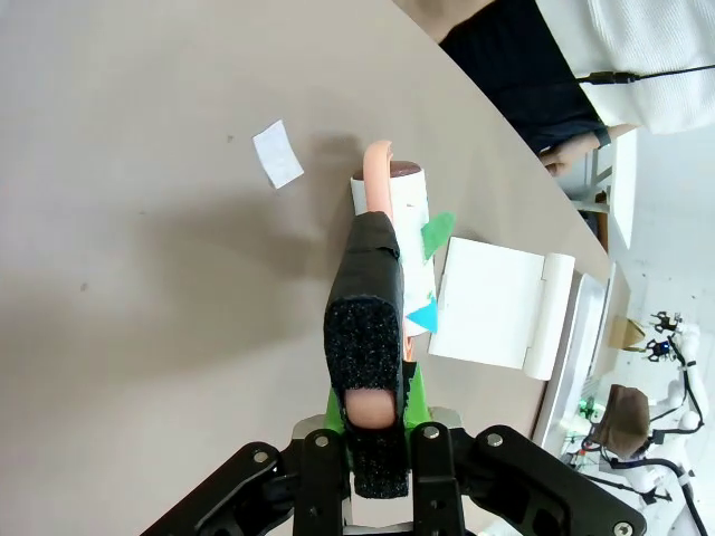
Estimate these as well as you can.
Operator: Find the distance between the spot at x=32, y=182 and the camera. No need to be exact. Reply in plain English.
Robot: The spot at x=32, y=182 appears at a camera distance of 12 centimetres.
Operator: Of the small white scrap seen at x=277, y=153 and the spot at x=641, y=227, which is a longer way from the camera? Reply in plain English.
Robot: Looking at the small white scrap seen at x=277, y=153 and the spot at x=641, y=227, the one further back is the spot at x=641, y=227.
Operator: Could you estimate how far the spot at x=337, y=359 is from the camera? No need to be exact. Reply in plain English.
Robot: From the lens, the spot at x=337, y=359 is about 10 centimetres away.
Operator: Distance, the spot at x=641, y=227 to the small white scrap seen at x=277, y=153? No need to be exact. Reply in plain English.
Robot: From the spot at x=641, y=227 to the small white scrap seen at x=277, y=153 it is 420 centimetres.
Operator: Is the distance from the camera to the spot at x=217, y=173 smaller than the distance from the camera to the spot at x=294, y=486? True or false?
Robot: False
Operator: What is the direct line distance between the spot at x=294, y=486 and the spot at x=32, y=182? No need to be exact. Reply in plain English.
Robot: A string stretched from the spot at x=294, y=486 to the spot at x=32, y=182 would measure 15 centimetres.
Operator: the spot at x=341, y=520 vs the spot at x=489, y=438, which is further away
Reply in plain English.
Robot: Given the spot at x=341, y=520 and the spot at x=489, y=438, the farther one from the lens is the spot at x=489, y=438.
